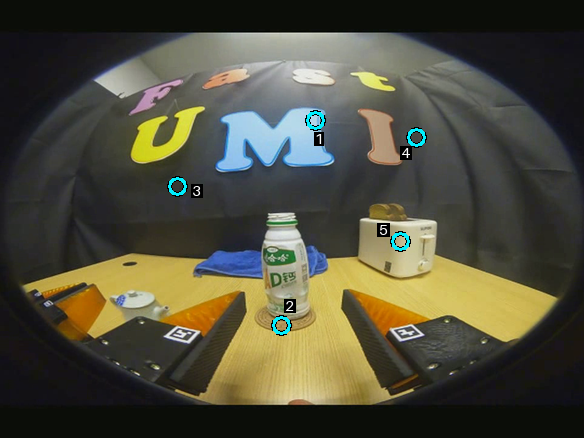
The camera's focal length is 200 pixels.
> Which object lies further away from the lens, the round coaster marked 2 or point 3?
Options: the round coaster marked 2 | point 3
point 3
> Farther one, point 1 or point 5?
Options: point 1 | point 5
point 1
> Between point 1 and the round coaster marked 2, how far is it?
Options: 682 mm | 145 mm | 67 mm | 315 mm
682 mm
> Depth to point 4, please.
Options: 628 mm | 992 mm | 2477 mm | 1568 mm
628 mm
